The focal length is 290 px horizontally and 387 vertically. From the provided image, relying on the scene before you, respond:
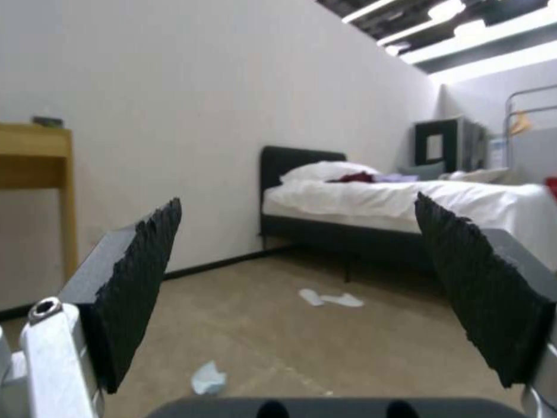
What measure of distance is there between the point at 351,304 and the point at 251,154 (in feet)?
4.782

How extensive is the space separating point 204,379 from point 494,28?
8143 mm

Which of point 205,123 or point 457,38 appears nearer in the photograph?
point 205,123

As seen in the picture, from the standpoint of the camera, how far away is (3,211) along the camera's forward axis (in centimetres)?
159.7

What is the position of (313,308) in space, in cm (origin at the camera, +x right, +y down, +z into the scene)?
(20.5, 43.3, 168.4)

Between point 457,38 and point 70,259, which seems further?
point 457,38

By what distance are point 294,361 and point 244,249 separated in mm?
1525

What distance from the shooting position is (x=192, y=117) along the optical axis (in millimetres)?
2318

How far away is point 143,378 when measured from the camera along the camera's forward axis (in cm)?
111.5

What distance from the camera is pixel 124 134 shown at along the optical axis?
198.6 cm

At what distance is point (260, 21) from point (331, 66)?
1082mm

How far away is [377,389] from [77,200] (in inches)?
73.86

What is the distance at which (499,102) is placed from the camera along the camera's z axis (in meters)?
5.152

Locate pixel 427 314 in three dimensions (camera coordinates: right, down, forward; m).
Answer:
(0.818, 0.435, 1.589)

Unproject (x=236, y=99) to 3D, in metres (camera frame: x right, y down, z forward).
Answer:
(-0.377, -0.741, 2.593)

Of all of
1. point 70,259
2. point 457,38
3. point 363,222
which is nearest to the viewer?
point 70,259

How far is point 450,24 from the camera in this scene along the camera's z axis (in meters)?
6.901

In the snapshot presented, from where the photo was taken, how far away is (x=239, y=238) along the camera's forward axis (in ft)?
8.633

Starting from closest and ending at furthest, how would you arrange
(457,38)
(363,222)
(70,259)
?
1. (70,259)
2. (363,222)
3. (457,38)

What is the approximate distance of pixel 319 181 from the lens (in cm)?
244.5

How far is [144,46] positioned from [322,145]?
2.029 m

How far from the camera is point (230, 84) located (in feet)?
8.355

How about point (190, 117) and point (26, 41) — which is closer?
point (26, 41)
